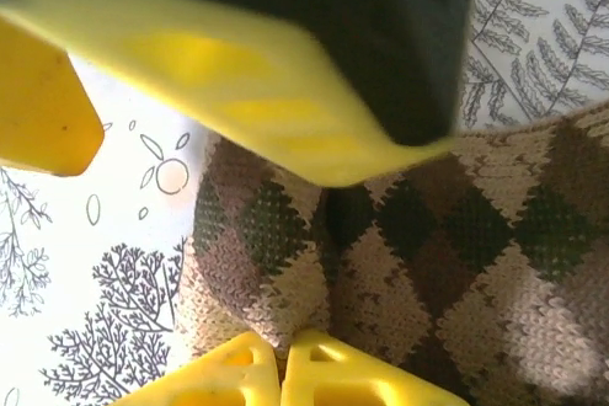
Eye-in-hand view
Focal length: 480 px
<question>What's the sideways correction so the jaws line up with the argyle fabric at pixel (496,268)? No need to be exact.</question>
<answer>I'd say 4 centimeters to the right.</answer>
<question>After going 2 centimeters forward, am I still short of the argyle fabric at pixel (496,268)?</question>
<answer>No.</answer>
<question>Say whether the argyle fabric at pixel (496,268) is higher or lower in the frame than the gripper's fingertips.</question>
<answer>In the frame, the argyle fabric at pixel (496,268) appears higher than the gripper's fingertips.</answer>
